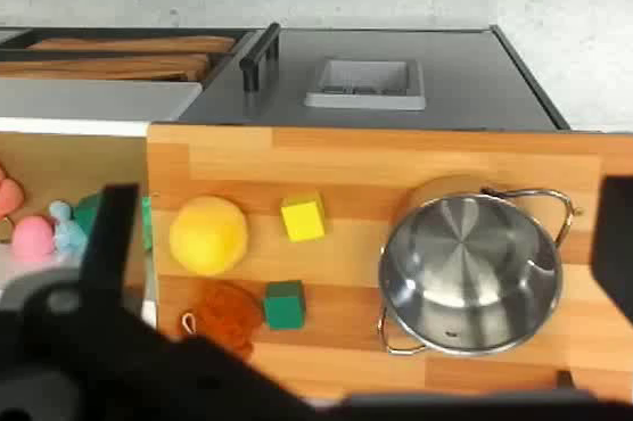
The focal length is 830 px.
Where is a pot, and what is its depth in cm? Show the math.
Location: (473, 254)
Endpoints: (379, 270), (562, 273)
Apparent size = √((562 − 379)² + (273 − 270)²) = 183 px
Physical size ≈ 13.2 cm
Depth = focal length × physical size ÷ apparent size = 830 × 13.2 ÷ 183 = 59.9 cm
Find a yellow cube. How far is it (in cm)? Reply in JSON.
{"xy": [301, 206], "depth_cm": 65.6}
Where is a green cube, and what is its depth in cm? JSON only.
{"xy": [285, 291], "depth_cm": 69.7}
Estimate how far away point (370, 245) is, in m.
0.689
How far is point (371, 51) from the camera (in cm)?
104.1
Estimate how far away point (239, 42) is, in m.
1.116
